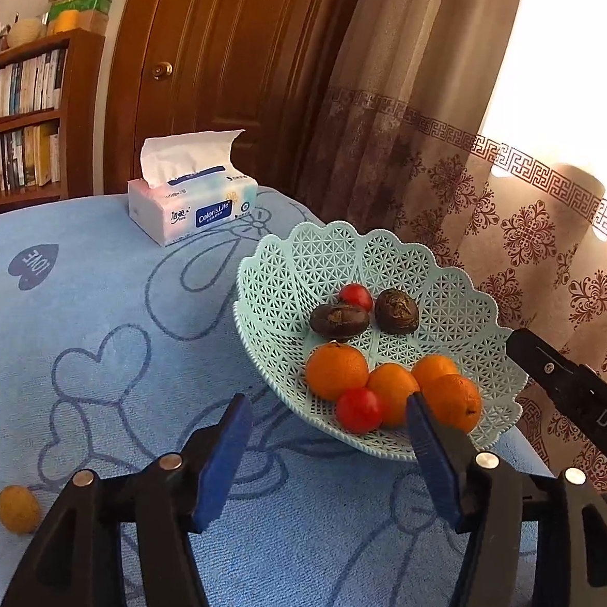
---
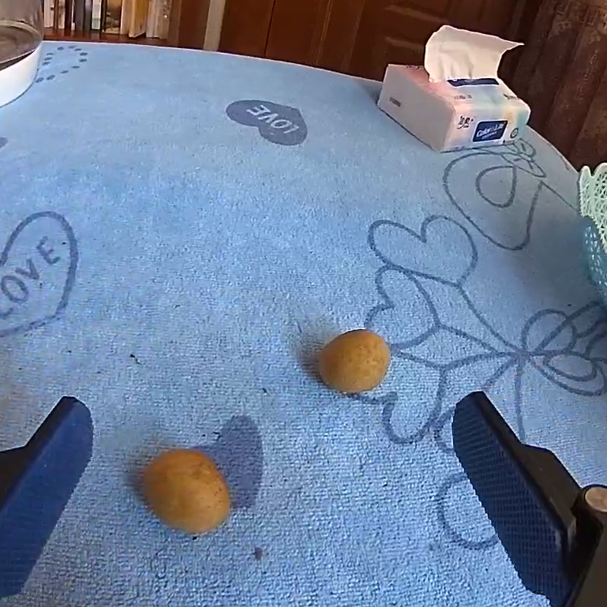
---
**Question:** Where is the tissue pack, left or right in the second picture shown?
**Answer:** right

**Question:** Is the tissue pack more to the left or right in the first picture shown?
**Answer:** left

